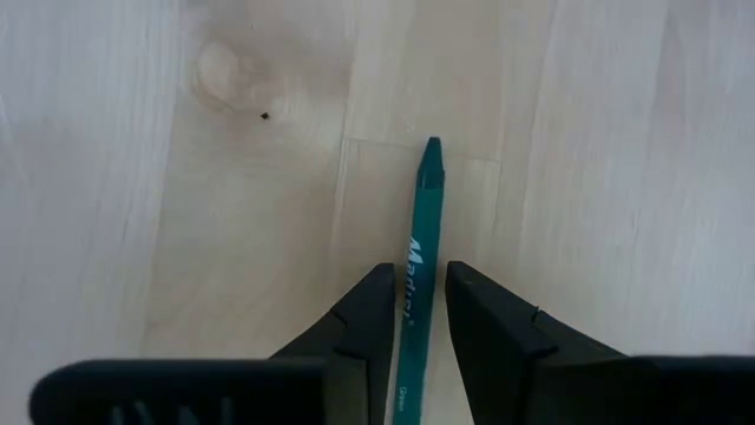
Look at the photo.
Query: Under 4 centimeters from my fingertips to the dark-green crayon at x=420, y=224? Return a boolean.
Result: True
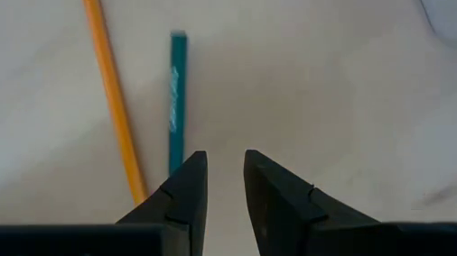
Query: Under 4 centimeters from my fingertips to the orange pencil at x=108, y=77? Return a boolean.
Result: False
